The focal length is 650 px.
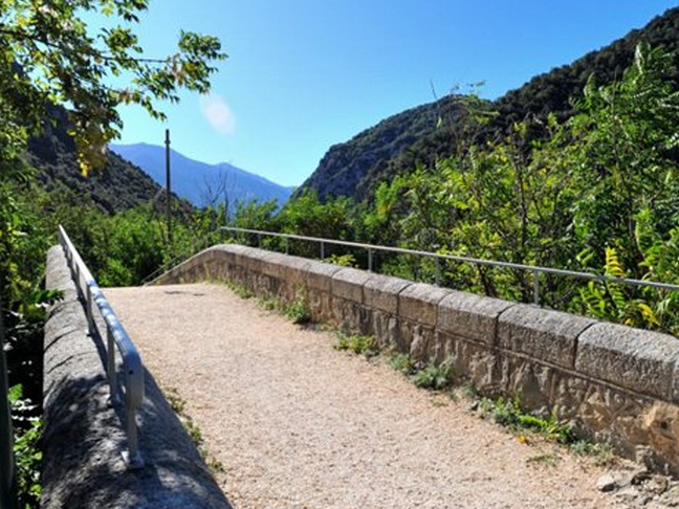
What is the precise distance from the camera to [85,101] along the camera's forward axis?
5169 mm

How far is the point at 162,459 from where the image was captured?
6.54ft

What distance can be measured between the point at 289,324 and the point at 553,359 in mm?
4399

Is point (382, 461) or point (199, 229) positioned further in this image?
point (199, 229)

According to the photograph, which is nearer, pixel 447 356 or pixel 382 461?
pixel 382 461

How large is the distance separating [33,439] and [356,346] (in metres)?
4.45

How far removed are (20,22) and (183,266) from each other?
33.2 ft

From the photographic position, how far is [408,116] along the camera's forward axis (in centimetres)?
5513

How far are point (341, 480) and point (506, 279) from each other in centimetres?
364

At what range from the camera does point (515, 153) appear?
7525 mm

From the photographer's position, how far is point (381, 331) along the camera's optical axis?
6.78m

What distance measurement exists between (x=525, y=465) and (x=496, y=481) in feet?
1.00

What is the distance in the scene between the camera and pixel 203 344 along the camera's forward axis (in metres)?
7.52

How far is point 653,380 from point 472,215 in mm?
4673

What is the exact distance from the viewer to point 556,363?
4.48 metres

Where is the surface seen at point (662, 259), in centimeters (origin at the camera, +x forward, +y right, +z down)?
(512, 257, 4)

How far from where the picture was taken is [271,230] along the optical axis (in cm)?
1485

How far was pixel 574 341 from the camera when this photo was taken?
432 centimetres

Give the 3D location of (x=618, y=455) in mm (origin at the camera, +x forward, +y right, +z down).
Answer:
(3950, 1743, 1252)

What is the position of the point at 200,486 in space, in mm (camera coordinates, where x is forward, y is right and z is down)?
(1889, -408, 683)

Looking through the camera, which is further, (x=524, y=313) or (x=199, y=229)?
(x=199, y=229)

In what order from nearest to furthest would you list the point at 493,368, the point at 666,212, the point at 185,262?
1. the point at 493,368
2. the point at 666,212
3. the point at 185,262

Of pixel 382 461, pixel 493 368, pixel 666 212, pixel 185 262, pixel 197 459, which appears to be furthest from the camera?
pixel 185 262
